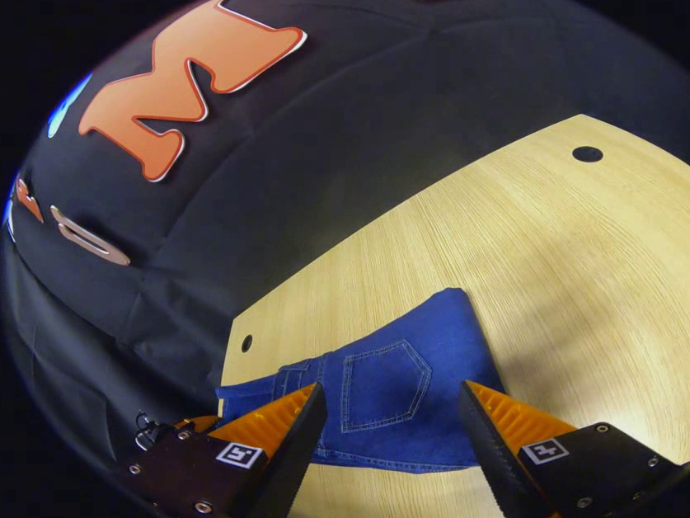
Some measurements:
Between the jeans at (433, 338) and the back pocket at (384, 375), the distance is 2.9 in.
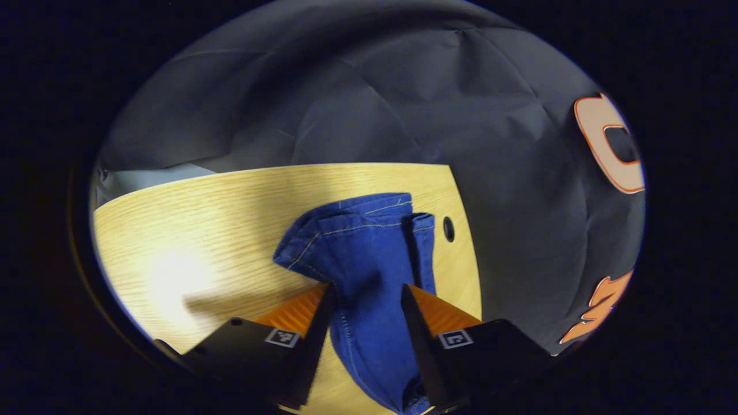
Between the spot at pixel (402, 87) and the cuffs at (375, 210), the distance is 15.0 in.
